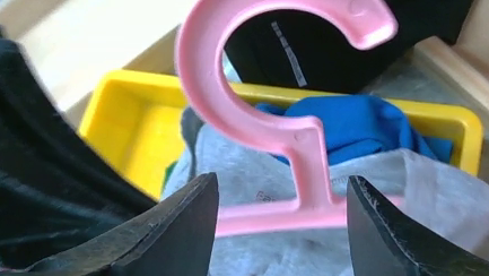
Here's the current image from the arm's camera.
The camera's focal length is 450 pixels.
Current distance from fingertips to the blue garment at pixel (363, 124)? About 6.5 in.
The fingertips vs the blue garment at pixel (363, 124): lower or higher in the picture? Lower.
